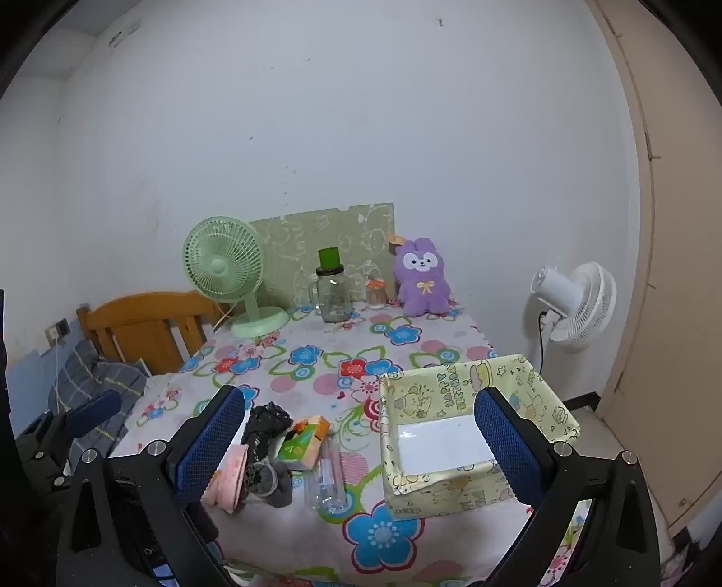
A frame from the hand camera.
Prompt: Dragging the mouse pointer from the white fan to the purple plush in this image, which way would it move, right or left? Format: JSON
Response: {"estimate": "left"}

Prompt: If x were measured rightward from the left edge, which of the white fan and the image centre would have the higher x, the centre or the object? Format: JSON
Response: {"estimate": "the object"}

